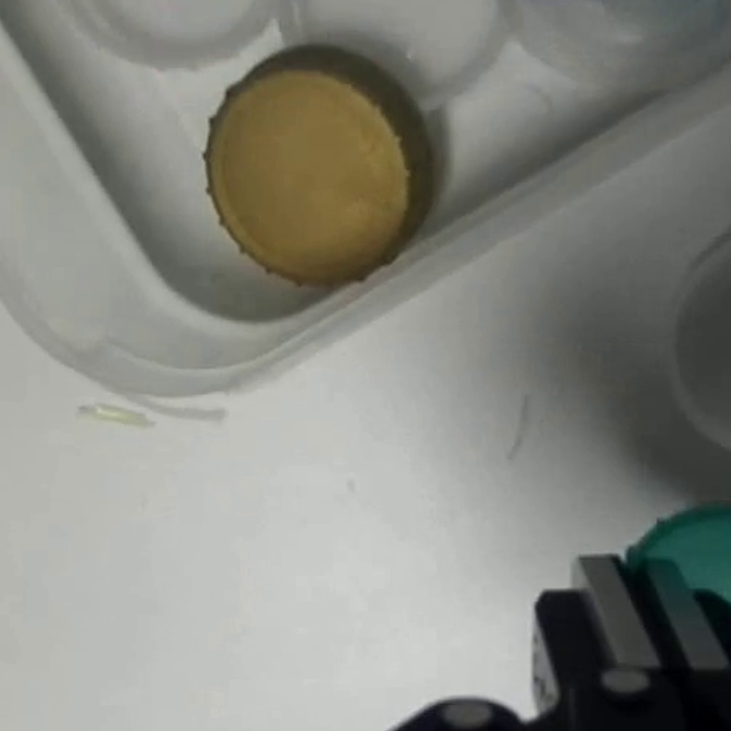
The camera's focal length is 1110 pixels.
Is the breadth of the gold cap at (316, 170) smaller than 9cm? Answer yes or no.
Yes
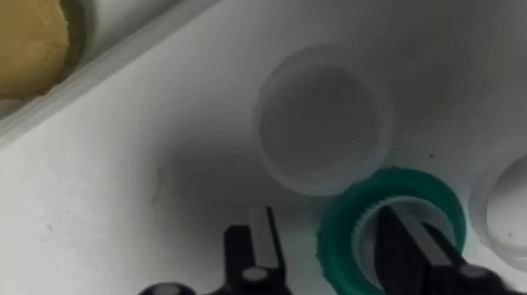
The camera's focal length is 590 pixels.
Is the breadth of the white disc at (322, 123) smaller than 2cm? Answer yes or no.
No
